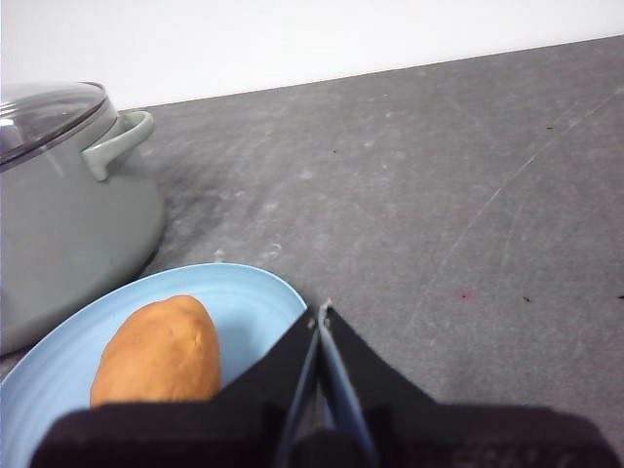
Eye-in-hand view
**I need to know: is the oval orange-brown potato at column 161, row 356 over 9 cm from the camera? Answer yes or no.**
Yes.

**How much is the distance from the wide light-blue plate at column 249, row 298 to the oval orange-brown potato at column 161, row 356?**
10.3 cm.

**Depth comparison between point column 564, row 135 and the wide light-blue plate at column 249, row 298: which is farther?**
Point column 564, row 135.

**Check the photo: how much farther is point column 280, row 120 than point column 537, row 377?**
40.1 cm.

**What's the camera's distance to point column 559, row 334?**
24.9 cm.

